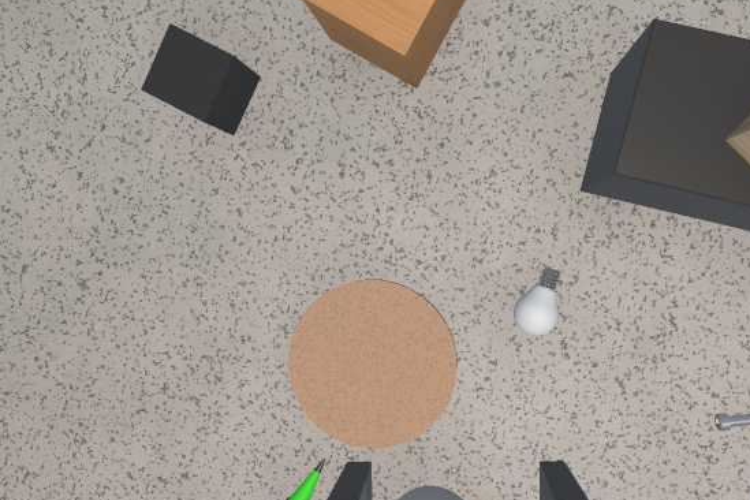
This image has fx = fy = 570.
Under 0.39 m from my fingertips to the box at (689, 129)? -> Yep.
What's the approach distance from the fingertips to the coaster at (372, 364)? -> Looks like 0.169 m.
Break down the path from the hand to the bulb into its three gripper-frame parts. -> It needs 0.046 m to the right, 0.033 m up and 0.147 m forward.
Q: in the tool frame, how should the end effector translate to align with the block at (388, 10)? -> 0.028 m to the left and 0.170 m up, then it's aligned.
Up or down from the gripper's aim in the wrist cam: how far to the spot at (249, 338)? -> Go 0.011 m up.
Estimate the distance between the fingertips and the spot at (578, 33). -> 0.254 m, roughly.
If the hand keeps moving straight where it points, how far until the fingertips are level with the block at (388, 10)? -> It's 0.120 m.
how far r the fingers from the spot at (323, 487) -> Estimated at 0.204 m.
